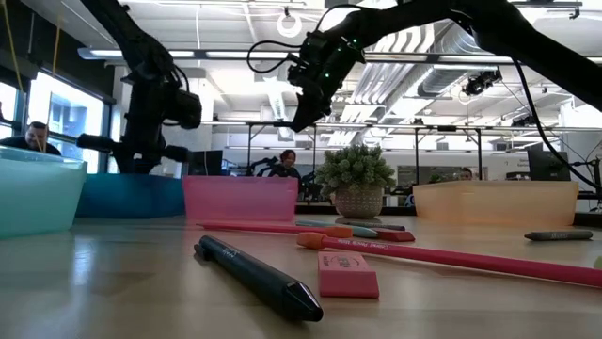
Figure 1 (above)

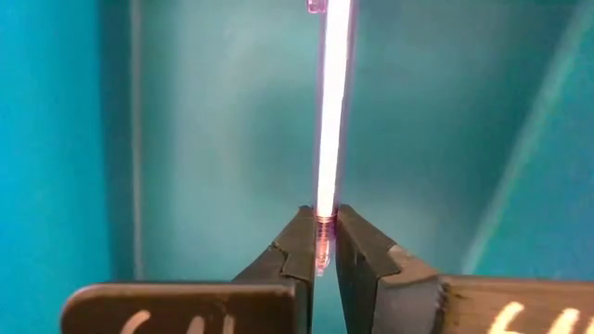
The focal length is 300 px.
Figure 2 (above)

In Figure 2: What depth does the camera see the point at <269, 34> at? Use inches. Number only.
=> 4.8
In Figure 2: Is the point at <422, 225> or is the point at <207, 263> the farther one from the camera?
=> point at <207, 263>
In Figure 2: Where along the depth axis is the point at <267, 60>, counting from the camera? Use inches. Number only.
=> 4.9
